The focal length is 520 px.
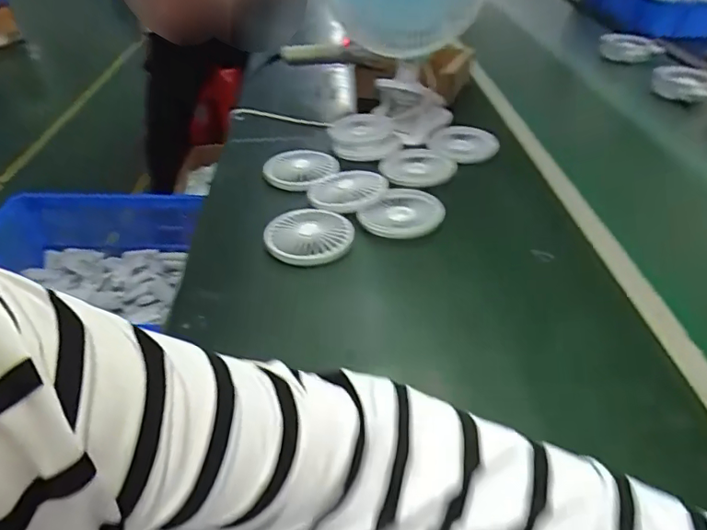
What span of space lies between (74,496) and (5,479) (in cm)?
2.5

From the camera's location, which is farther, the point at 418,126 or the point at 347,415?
the point at 418,126

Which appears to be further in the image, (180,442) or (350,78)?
(350,78)

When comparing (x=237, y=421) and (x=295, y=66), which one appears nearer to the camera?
(x=237, y=421)

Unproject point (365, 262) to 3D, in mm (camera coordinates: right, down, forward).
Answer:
(16, -3, 652)

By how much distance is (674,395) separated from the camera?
370 mm

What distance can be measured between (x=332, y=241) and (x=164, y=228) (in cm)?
76.3

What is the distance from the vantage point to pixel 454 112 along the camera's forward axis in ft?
2.394

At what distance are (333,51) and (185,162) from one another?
976 millimetres

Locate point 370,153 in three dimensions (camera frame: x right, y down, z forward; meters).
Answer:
(0.021, -0.138, 0.646)

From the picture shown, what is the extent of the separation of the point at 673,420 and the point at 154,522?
1.105 feet

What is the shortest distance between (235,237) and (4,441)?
0.560 m

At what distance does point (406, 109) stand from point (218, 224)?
312 mm

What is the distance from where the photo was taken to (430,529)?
259mm

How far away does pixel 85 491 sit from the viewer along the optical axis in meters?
0.204

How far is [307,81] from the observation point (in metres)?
0.823

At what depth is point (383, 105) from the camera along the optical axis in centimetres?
74.7

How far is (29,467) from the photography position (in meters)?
0.192

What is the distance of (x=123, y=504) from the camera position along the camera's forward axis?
0.218 meters

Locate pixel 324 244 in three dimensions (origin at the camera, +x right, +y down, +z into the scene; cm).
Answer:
(-2.8, -2.0, 50.6)

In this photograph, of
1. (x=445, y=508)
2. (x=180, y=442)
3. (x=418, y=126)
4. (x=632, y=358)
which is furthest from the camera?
(x=418, y=126)

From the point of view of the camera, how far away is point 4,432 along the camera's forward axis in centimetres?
18.6

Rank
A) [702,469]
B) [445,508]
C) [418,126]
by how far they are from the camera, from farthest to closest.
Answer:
1. [418,126]
2. [702,469]
3. [445,508]
